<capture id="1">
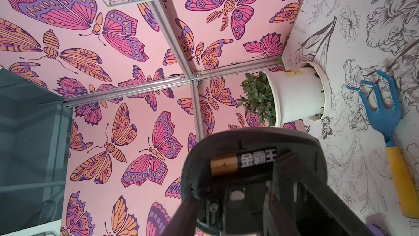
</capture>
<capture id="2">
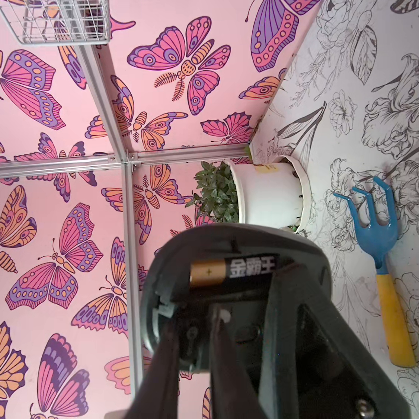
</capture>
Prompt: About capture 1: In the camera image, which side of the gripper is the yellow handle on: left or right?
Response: right

